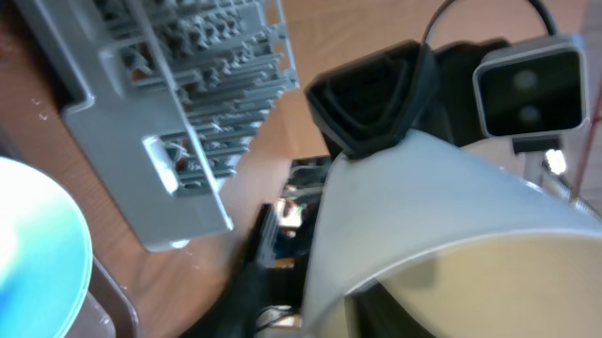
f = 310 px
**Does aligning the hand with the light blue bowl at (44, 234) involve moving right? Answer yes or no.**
no

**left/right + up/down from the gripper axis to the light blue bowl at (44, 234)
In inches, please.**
left by 6.6 in, down by 2.1 in

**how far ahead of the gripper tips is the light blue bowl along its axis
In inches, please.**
3.4 in

